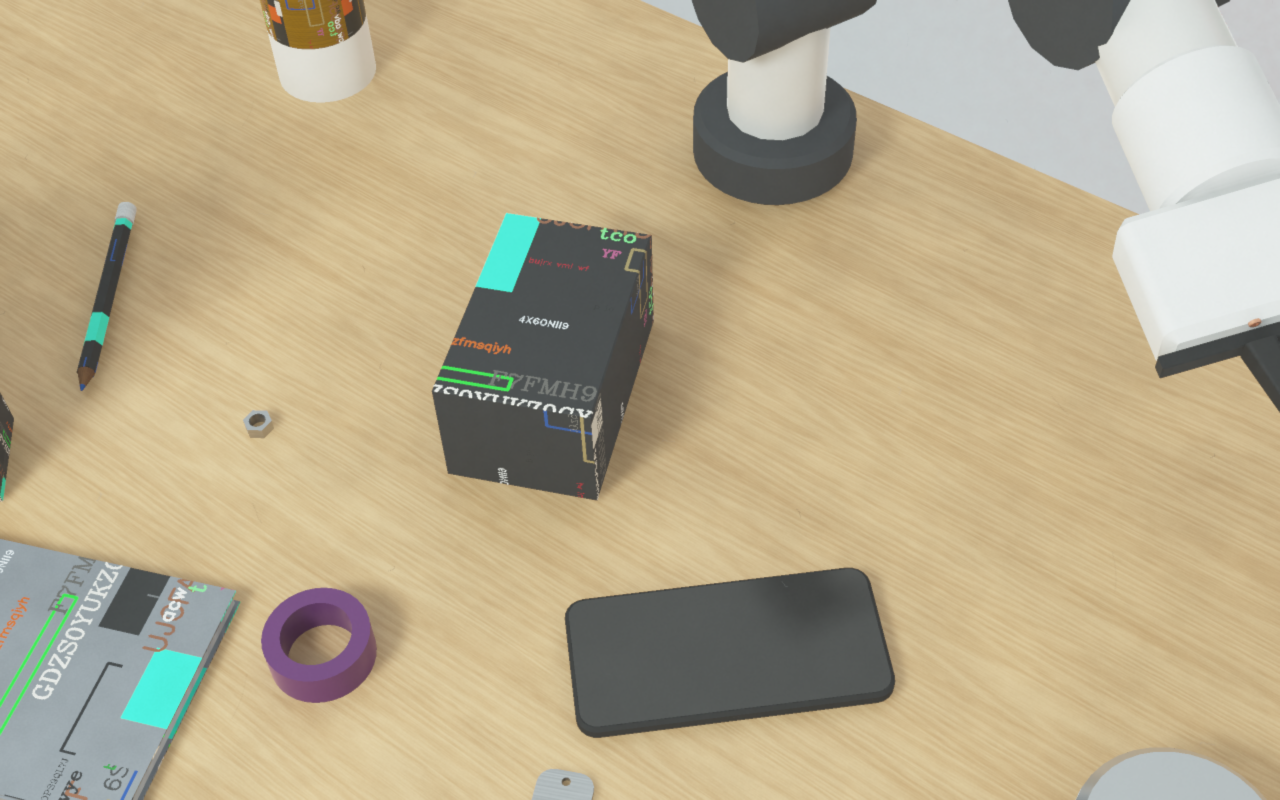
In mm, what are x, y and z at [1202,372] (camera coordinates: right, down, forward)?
(289, -14, 807)

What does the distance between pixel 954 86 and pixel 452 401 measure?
161.5cm

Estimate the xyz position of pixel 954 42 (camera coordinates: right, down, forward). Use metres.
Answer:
(0.451, -0.513, 2.255)

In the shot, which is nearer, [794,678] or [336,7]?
[794,678]

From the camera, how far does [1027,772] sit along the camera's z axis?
0.67 m

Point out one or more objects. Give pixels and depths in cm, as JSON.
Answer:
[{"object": "nut", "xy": [255, 419], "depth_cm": 79.9}, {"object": "box", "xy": [546, 356], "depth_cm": 73.8}]

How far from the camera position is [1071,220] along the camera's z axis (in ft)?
2.89

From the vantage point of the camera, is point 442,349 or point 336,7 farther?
point 336,7

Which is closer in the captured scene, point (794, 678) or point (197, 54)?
point (794, 678)

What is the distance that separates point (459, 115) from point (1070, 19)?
39.7 centimetres

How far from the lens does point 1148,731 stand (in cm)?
67.9

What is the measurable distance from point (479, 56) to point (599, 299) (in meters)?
0.29

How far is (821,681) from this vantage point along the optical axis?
0.69 m

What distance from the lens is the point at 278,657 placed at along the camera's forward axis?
2.267 ft

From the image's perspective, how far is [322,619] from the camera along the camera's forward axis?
28.32 inches

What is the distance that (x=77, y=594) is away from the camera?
0.72m

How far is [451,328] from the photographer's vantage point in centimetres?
83.9

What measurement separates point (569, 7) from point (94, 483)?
44.0cm
